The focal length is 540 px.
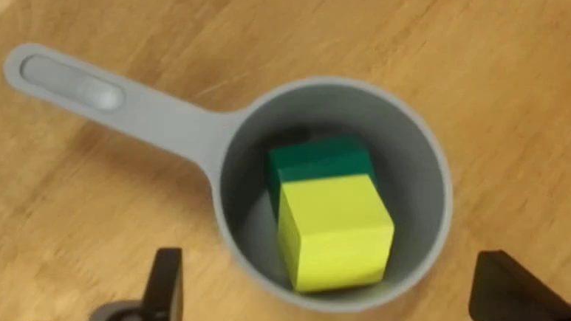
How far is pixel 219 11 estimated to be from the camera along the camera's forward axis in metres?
0.27

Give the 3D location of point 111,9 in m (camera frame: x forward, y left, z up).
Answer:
(0.258, 0.083, 0.072)

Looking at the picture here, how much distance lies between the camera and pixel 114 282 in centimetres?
23.3

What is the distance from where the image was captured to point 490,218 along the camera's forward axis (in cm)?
26.6

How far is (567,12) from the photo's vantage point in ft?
0.97

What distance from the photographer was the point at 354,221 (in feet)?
0.63

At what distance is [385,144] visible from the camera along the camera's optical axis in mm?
223

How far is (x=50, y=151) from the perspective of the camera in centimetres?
24.0

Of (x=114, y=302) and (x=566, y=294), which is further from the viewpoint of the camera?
(x=566, y=294)

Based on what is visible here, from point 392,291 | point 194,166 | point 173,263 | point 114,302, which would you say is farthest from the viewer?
point 194,166

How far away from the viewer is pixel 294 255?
197 mm

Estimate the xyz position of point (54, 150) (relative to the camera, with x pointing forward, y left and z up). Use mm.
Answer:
(240, 106, 5)

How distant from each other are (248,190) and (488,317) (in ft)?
0.39

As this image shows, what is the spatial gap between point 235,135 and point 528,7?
181 mm

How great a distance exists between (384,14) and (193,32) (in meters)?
0.09

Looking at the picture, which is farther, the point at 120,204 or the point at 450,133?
the point at 450,133

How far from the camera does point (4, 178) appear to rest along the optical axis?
0.768 feet

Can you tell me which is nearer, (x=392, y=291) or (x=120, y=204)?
(x=392, y=291)

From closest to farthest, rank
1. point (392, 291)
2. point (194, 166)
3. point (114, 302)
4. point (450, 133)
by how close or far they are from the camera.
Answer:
1. point (392, 291)
2. point (114, 302)
3. point (194, 166)
4. point (450, 133)

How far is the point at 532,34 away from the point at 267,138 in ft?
0.50

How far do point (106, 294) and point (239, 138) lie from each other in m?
0.10

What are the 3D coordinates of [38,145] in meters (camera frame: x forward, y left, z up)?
(0.240, 0.113, 0.007)

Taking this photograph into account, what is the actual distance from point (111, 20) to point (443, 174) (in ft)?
0.54
